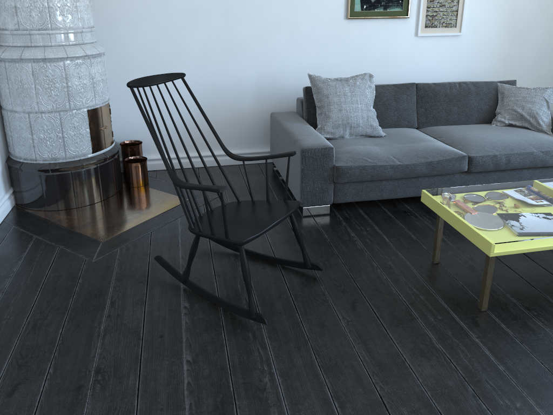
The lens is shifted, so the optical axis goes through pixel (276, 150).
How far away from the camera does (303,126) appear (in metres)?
3.48

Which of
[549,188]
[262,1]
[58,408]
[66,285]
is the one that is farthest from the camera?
[549,188]

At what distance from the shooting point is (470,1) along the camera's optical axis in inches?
164

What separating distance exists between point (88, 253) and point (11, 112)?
1.13 m

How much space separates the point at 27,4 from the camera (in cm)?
290

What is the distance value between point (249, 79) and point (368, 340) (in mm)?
2466

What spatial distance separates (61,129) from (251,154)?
1.58 meters

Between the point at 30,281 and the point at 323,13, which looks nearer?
the point at 30,281

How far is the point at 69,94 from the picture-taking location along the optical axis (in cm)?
309

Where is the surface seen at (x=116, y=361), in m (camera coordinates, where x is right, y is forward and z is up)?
(-0.64, 1.90, -0.84)

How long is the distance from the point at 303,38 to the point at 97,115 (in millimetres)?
1748

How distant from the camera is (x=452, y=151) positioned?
3.28 meters

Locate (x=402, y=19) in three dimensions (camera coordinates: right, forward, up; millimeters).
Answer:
(1081, 4075, 1122)

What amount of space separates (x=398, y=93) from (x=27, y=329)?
118 inches

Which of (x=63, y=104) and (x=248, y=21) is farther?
(x=248, y=21)

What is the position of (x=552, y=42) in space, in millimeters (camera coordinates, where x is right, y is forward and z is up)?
(2581, 4444, 1012)

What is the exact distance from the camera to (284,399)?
1722 mm

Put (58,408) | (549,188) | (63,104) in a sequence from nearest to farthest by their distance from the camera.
(58,408) < (63,104) < (549,188)

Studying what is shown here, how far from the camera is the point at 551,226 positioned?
9.89 m

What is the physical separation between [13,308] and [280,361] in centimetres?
129

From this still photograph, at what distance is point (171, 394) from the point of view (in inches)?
68.6

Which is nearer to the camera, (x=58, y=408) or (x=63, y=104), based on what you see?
(x=58, y=408)

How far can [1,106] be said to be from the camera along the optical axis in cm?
316
